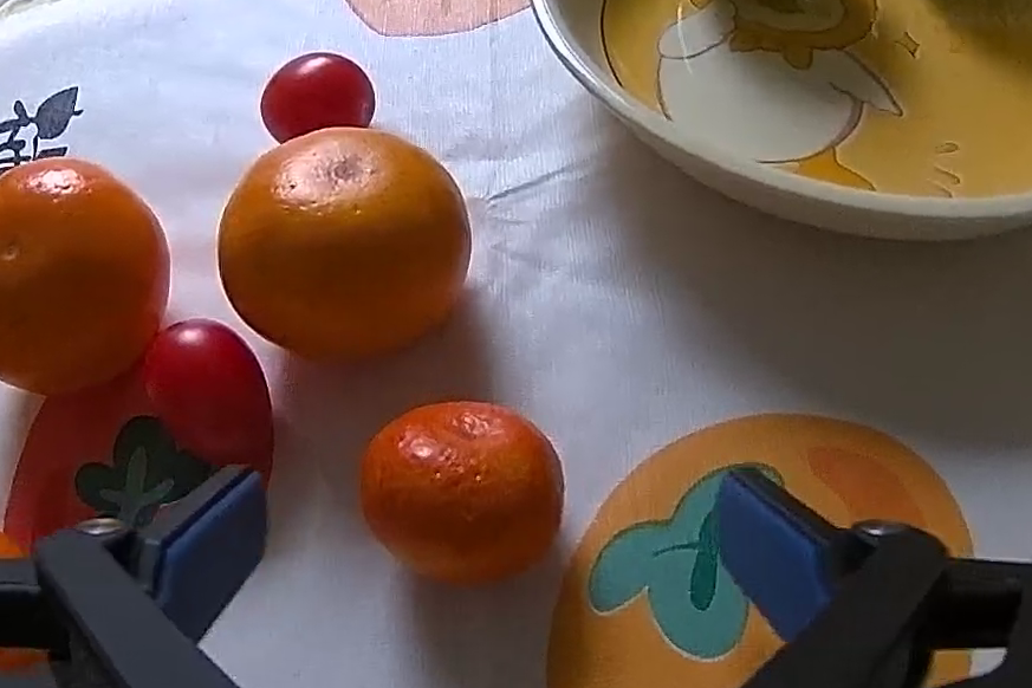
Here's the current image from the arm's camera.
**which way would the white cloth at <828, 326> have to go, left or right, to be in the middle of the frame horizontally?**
left

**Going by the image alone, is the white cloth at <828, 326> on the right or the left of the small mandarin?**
right

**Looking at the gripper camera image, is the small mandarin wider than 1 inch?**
yep

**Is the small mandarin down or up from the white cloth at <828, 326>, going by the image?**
down

